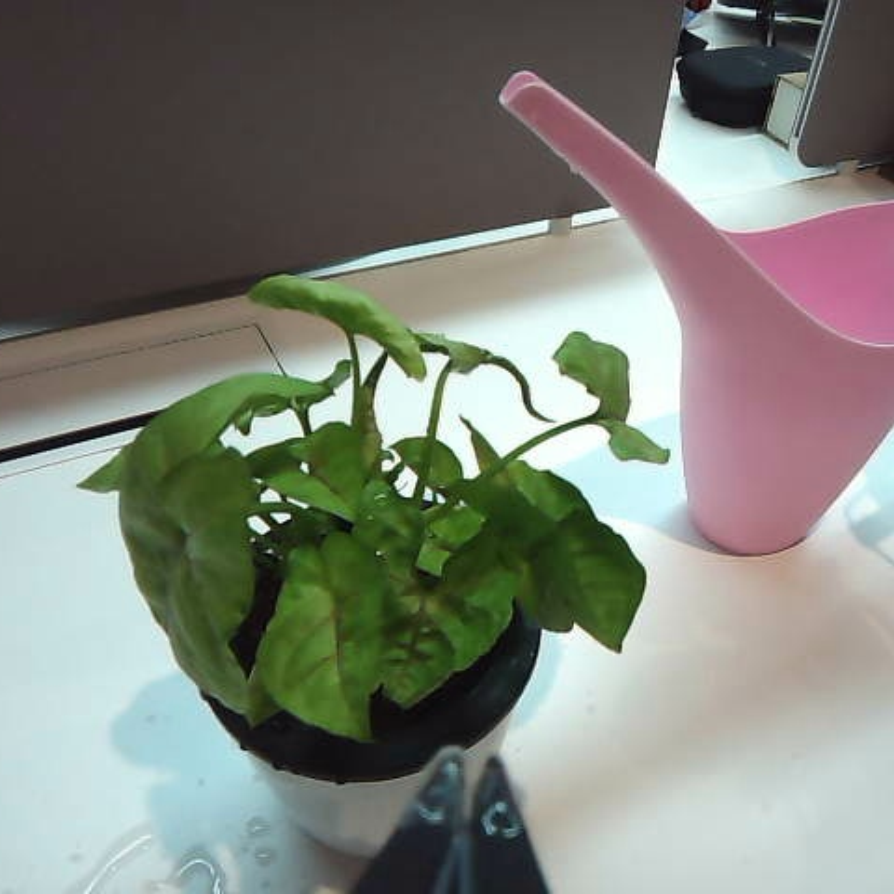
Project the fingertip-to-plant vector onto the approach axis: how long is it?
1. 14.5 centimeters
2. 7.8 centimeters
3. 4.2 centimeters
1
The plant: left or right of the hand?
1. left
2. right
1
